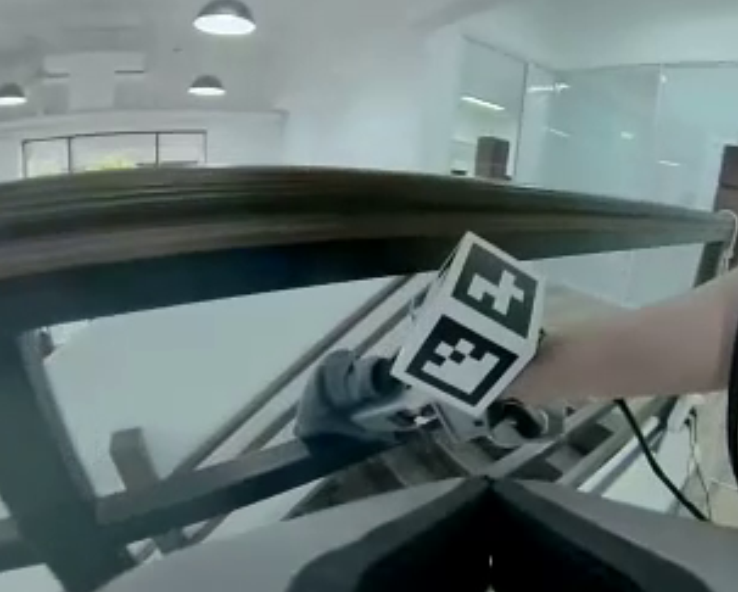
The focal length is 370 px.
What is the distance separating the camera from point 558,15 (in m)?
2.757

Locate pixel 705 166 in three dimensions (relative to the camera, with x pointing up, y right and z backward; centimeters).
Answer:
(108.7, 255.1, -200.4)

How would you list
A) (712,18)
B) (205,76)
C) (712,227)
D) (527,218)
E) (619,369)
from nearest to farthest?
(619,369), (527,218), (712,227), (712,18), (205,76)

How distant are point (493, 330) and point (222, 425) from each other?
1907 mm

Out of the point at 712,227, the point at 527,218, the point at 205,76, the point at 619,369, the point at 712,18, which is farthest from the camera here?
the point at 205,76

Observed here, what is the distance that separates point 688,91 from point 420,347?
11.531ft

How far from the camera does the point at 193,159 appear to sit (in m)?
6.635

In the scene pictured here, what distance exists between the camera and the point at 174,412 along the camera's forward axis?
1.721m

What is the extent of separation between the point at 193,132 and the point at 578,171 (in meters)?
6.436

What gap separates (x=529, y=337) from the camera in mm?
191

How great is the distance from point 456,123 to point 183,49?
4.033 metres

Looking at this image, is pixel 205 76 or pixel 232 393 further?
pixel 205 76

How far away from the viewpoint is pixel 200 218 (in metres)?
0.190

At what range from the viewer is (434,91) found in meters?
2.848

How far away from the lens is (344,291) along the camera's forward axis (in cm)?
192.6

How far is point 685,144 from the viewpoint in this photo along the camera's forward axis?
2122mm

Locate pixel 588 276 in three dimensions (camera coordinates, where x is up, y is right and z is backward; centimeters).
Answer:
(20.8, 213.5, -317.9)

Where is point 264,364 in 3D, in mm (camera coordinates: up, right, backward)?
(-328, -519, -1849)

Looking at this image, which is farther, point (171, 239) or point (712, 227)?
point (712, 227)

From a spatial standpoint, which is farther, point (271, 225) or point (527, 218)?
point (527, 218)

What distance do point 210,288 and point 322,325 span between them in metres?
1.728

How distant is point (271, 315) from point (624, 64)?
3571 mm

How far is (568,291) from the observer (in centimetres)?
326.9
